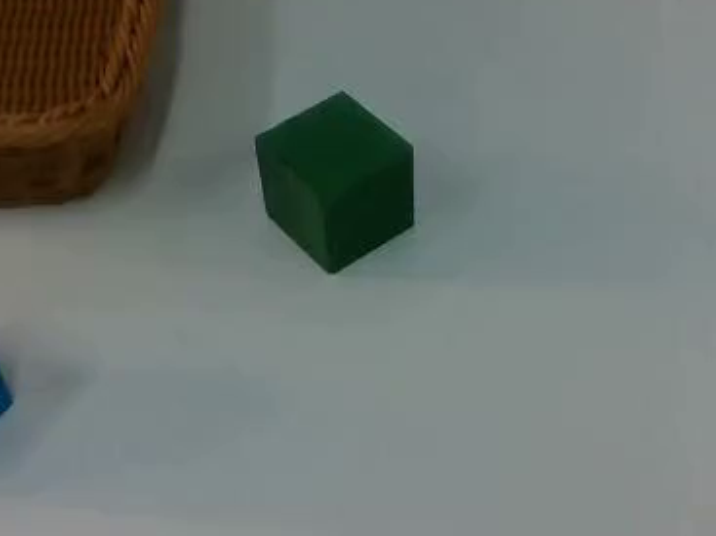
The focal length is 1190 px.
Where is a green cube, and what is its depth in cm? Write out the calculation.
Location: (336, 168)
Opposite edges: (300, 115), (378, 244)
Apparent size = √((378 - 300)² + (244 - 115)²) = 151 px
Physical size ≈ 6.5 cm
Depth = focal length × physical size / apparent size = 1190 × 6.5 / 151 = 51.2 cm
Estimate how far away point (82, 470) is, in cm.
46.4
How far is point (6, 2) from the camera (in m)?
0.65
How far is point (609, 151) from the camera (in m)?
0.56
